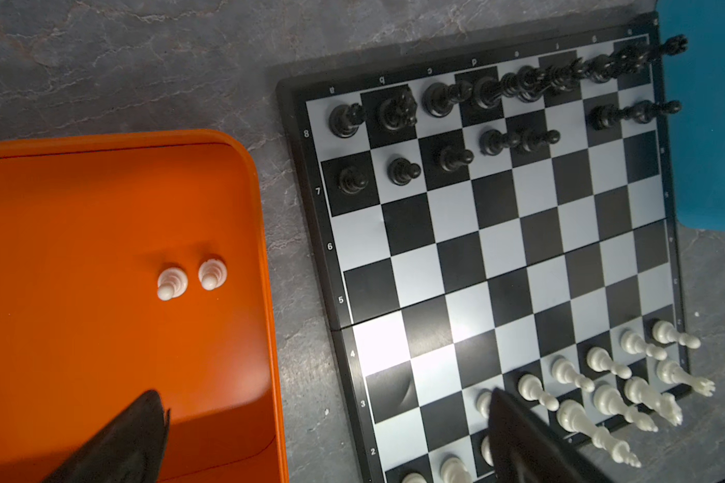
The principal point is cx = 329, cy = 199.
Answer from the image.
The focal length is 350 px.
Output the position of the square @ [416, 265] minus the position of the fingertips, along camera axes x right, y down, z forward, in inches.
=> (2.2, -0.6, 4.9)
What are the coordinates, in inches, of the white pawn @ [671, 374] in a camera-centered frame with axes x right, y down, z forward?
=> (10.2, 4.6, 10.3)
